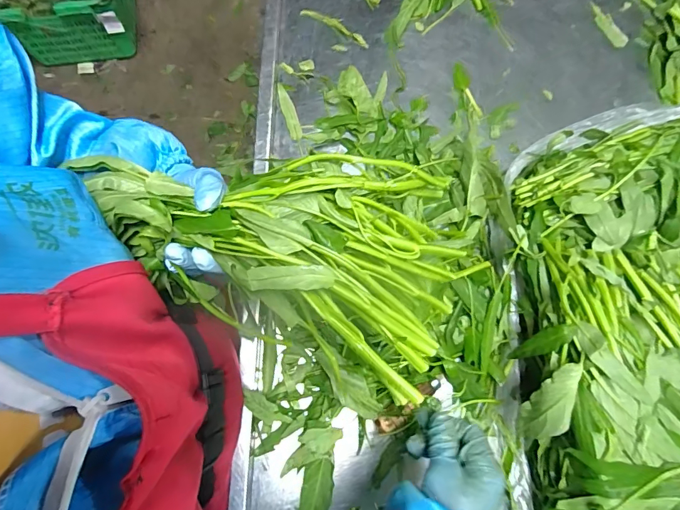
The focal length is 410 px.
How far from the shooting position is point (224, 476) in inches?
15.98

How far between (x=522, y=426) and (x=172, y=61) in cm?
152.3

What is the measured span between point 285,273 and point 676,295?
39.7cm

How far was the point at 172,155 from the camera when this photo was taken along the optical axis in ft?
1.212

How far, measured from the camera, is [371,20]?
64.5 centimetres

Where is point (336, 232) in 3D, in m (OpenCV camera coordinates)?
(-0.004, -0.017, 0.323)

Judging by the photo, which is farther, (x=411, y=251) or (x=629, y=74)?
(x=629, y=74)

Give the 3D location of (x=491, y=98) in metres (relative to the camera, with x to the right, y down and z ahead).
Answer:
(0.221, -0.231, 0.633)

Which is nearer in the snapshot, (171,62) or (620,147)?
(620,147)

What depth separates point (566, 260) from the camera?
0.466 meters

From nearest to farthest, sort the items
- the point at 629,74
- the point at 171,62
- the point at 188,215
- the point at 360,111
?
the point at 188,215
the point at 360,111
the point at 629,74
the point at 171,62

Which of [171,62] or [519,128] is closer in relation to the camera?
[519,128]

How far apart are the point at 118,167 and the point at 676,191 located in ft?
1.814

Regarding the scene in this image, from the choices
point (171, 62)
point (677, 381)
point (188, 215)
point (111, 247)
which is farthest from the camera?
point (171, 62)

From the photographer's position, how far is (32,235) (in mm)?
205

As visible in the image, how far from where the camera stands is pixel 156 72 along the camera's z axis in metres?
1.412

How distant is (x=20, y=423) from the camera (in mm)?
178

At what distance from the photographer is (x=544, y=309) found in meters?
0.470

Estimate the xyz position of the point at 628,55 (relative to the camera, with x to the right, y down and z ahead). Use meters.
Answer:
(0.432, -0.302, 0.666)

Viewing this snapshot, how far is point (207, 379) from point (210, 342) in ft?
0.185

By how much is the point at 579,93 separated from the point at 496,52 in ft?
0.452

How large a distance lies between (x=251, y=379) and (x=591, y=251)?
422mm

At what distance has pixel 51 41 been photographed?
1.240m
